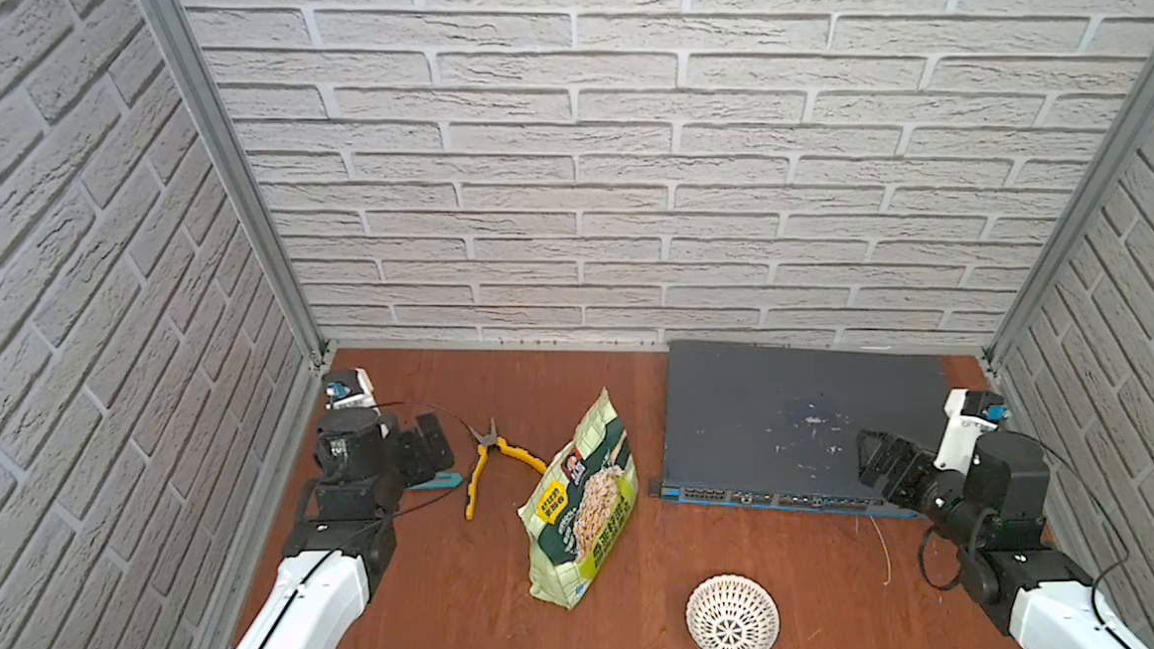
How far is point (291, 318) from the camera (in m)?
1.182
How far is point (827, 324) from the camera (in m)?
1.239
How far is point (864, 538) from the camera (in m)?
1.009
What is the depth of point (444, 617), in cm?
92.9
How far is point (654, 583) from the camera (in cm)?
96.5
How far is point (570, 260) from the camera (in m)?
1.140
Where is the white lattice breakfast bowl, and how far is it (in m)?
(732, 619), 0.915 m
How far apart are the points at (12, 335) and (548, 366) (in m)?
0.716
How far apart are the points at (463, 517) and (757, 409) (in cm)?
46.6
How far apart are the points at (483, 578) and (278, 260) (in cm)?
58.9
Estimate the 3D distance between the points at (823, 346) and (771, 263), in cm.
21.2
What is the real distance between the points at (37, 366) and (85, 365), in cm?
6.4
